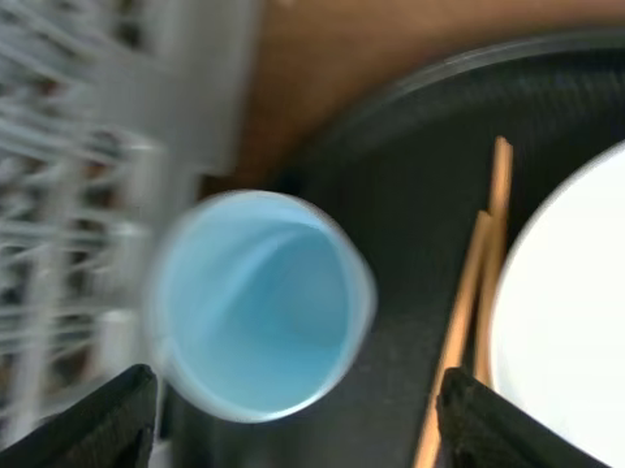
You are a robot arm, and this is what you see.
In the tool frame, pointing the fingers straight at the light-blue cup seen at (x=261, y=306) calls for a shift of 0.015 m left and 0.033 m down.
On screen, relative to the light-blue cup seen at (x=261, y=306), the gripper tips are lower.
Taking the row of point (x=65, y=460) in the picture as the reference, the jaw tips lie above it.
